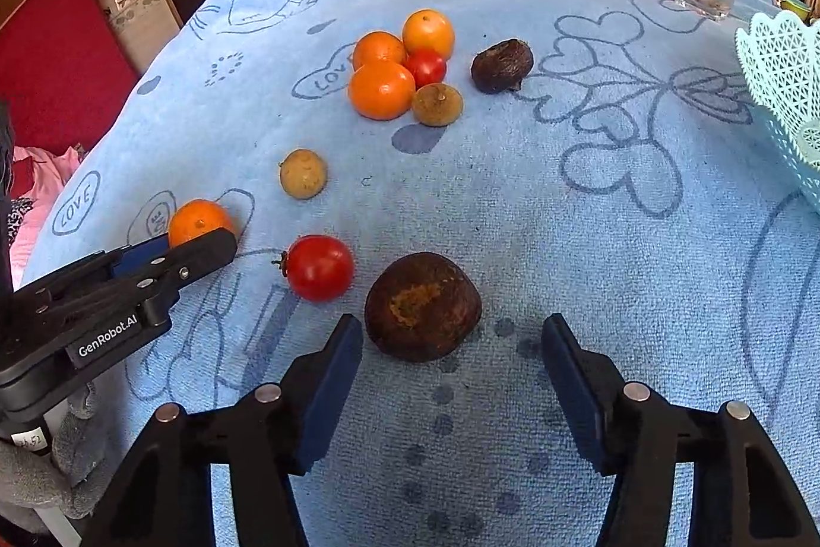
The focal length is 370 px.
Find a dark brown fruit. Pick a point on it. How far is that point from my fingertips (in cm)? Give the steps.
Where the fingertips would meet: at (451, 330), depth ≈ 12.9 cm
Dark brown fruit: at (421, 307), depth ≈ 11.8 cm
Forward = object depth - fingertip depth = 11.8 - 12.9 = -1.1 cm
Right of the fingertips ≈ -1.0 cm
Down from the fingertips ≈ -1.1 cm
Distance = √(forward² + right² + down²) = √((-1.1)² + (-1.0)² + (-1.1)²) = 1.8 cm
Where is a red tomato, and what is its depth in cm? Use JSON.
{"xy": [316, 265], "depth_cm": 13.7}
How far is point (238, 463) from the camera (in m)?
0.050
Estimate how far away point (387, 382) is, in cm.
12.1
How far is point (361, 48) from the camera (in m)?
0.222
